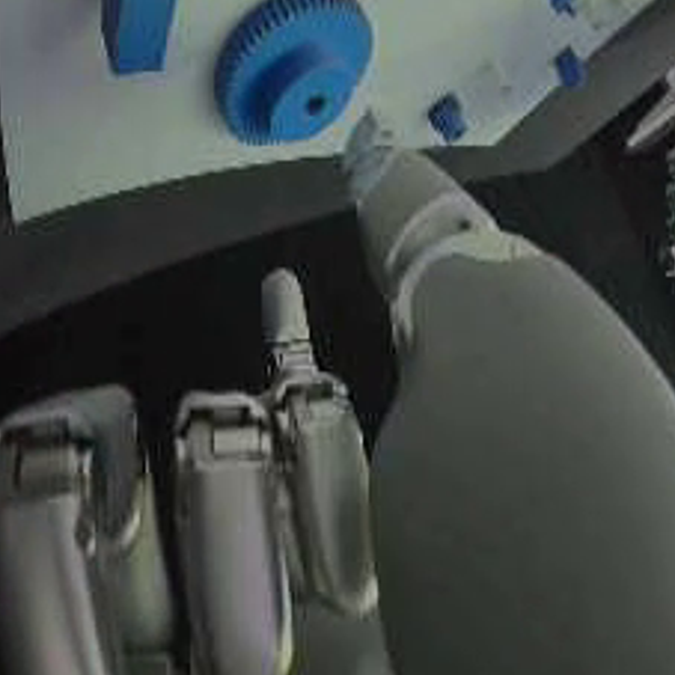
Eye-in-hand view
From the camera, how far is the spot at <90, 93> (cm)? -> 10.3 cm
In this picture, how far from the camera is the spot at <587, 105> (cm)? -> 42.1 cm
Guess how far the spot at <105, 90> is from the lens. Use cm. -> 10.5 cm
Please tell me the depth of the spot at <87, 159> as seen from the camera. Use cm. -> 12.3 cm
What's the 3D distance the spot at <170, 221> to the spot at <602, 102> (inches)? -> 22.0 in
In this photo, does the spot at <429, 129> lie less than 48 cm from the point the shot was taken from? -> Yes
